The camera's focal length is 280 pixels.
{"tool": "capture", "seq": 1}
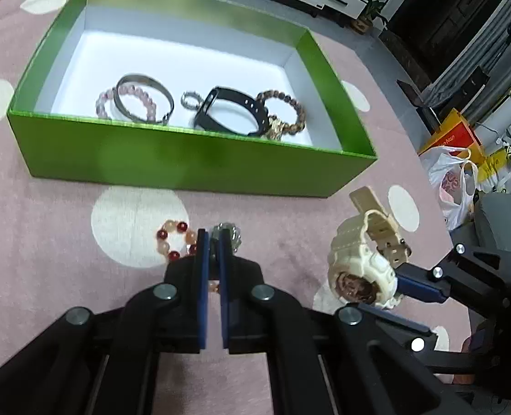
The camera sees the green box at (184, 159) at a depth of 18 cm.
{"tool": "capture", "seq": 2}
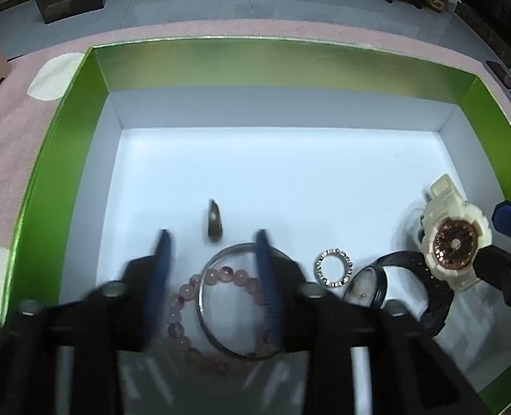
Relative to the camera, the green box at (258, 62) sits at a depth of 14 cm.
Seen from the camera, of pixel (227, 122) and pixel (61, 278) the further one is pixel (227, 122).
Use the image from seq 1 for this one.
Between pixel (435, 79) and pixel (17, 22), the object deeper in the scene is pixel (435, 79).
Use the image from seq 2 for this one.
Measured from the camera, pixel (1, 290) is 12 cm away.
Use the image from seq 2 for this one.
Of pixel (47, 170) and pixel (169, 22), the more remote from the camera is pixel (169, 22).
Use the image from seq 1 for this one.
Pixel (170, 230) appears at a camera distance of 20 cm.
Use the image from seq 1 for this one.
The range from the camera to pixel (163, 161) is 17 cm.
